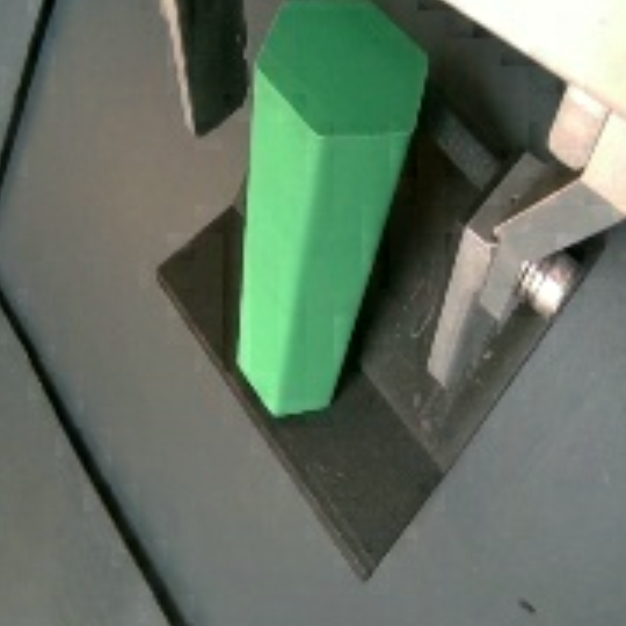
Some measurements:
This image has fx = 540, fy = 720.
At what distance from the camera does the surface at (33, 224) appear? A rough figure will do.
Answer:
318 mm
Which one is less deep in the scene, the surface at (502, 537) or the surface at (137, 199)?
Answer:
the surface at (502, 537)
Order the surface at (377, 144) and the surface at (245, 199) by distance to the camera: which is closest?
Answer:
the surface at (377, 144)
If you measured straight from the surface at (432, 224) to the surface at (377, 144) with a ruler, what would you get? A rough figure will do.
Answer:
79 mm
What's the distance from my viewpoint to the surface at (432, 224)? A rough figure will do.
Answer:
189 mm
